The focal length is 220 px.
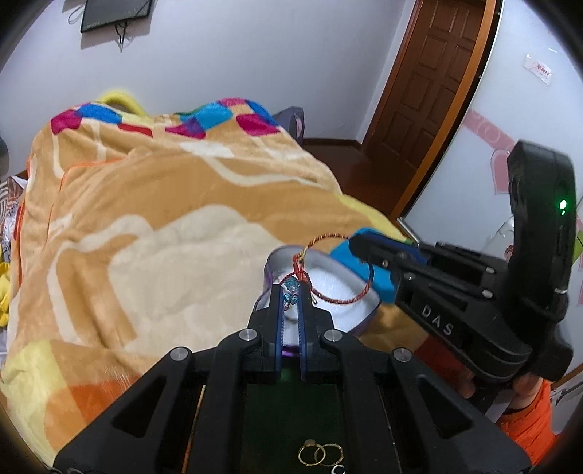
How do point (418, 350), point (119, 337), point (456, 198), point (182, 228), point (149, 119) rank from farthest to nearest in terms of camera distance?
point (456, 198), point (149, 119), point (182, 228), point (418, 350), point (119, 337)

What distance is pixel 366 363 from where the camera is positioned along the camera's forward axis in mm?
64

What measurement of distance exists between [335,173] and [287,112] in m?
0.60

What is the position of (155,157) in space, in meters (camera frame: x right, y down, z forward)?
(-0.188, -0.106, 0.254)

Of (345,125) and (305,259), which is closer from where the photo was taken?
(305,259)

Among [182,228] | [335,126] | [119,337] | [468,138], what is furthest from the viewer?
[335,126]

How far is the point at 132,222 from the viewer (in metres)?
0.20

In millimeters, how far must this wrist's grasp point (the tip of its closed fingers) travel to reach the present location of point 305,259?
74

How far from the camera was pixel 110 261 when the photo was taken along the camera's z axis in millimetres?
168

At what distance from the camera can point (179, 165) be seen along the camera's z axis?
0.852ft

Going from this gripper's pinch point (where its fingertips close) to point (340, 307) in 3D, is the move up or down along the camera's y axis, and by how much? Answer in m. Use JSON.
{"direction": "down", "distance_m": 0.020}

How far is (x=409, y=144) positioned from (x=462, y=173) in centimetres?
92.3

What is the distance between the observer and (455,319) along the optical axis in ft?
0.23

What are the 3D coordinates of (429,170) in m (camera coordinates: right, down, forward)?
(0.709, -0.331, 0.969)

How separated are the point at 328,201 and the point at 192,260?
0.20 metres

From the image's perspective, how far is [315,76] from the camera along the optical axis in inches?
53.56

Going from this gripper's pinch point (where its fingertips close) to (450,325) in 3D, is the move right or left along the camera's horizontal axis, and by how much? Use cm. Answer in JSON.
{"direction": "right", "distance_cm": 6.8}

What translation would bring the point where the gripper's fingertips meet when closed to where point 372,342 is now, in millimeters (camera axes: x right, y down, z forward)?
(69, 57, 37)

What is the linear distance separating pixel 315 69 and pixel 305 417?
179.8 centimetres

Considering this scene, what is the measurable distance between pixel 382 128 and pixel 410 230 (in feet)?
3.75

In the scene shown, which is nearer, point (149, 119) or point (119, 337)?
point (119, 337)

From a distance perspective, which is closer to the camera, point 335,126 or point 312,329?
point 312,329

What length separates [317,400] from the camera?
131mm

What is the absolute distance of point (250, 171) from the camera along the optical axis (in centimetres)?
31.3

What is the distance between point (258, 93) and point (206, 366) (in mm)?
1579

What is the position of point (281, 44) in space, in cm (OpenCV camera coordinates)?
(-6.6, -122.0, 105.2)

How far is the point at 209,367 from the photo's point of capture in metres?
0.07
